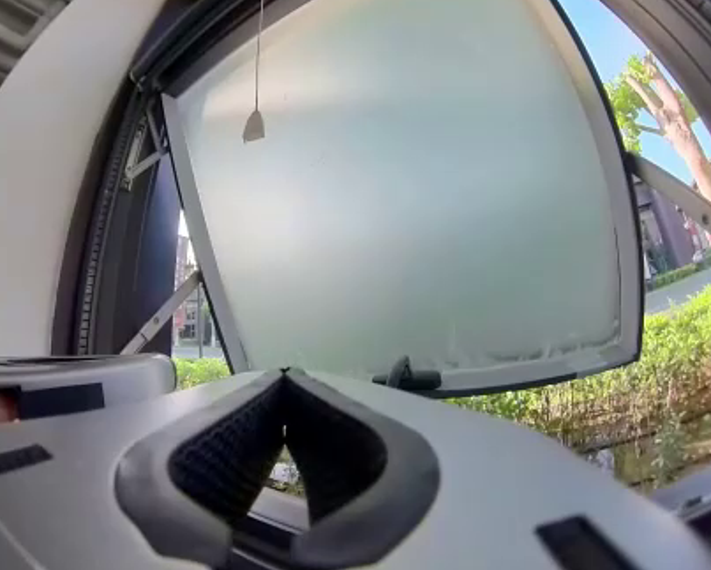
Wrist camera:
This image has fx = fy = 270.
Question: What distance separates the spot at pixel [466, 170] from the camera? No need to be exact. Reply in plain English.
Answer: I'd say 383 mm.

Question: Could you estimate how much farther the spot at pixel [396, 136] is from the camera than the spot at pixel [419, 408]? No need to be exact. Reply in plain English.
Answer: 306 mm more distance.

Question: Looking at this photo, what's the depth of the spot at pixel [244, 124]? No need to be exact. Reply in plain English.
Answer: The camera is 447 mm from the spot at pixel [244, 124].

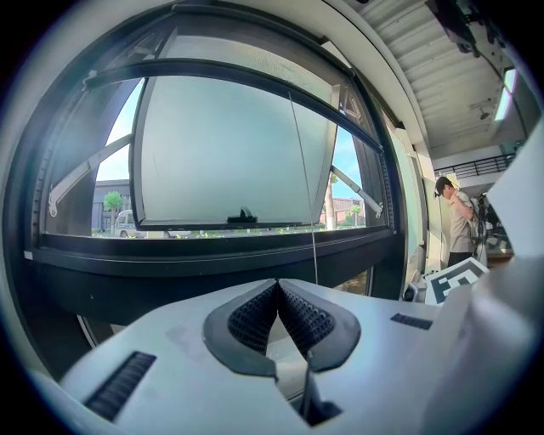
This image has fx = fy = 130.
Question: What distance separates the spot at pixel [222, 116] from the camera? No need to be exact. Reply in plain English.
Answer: I'd say 359 mm.

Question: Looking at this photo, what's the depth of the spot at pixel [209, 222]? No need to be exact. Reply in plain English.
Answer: The camera is 444 mm from the spot at pixel [209, 222].

